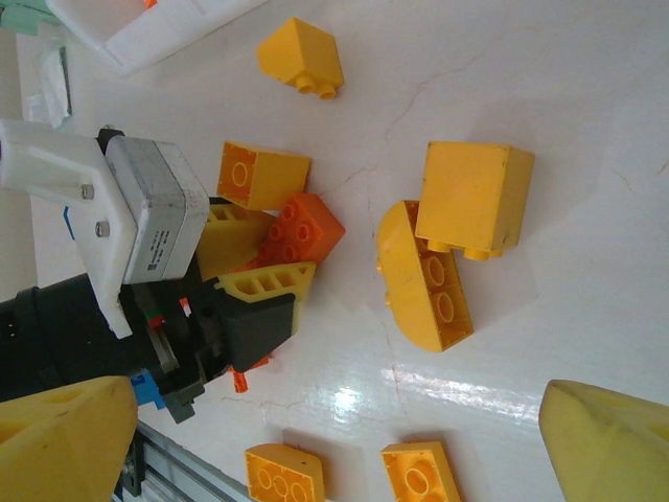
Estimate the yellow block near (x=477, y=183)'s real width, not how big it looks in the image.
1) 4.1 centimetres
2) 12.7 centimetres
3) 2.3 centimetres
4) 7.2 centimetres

1) 4.1 centimetres

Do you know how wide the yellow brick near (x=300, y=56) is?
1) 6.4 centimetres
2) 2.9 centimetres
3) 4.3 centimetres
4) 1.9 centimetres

3) 4.3 centimetres

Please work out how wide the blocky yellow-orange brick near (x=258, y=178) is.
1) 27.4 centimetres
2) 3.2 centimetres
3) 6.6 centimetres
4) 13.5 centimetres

2) 3.2 centimetres

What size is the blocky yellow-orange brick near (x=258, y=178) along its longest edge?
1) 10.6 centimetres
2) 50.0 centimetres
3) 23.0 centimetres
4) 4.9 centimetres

4) 4.9 centimetres

